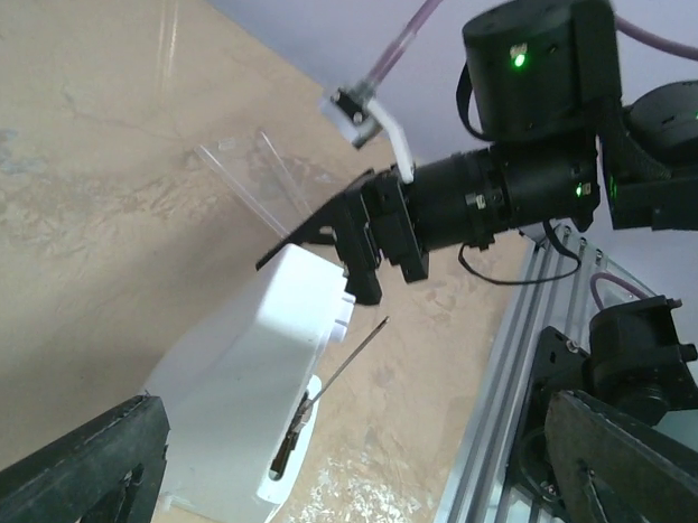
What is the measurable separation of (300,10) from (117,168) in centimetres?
40.0

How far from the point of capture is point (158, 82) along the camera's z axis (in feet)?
1.594

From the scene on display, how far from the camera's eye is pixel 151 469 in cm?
8.9

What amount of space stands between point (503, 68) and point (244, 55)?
1.534ft

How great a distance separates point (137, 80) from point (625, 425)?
537mm

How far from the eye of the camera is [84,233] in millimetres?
347

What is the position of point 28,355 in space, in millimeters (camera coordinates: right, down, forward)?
(-209, 62, 283)

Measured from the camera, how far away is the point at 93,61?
464 millimetres

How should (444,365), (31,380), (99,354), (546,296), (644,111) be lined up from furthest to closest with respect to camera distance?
(546,296) → (444,365) → (99,354) → (31,380) → (644,111)

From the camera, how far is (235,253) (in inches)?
15.58

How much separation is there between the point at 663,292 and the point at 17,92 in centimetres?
85.1

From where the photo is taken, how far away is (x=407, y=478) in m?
0.339

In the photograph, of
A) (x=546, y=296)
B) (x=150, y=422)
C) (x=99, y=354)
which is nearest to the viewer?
(x=150, y=422)

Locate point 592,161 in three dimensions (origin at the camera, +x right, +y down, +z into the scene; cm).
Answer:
(13.5, -5.6, 24.2)

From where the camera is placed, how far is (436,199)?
262 millimetres

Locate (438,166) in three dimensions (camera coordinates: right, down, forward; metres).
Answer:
(0.055, -0.059, 0.270)

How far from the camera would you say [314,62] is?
0.675m

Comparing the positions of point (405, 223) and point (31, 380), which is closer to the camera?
point (405, 223)

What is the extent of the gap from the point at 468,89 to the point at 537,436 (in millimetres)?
316

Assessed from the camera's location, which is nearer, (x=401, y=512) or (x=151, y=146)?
(x=401, y=512)

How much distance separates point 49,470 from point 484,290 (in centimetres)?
48.8

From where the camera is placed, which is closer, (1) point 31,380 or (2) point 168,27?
(1) point 31,380

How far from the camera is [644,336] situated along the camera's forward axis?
33.5cm
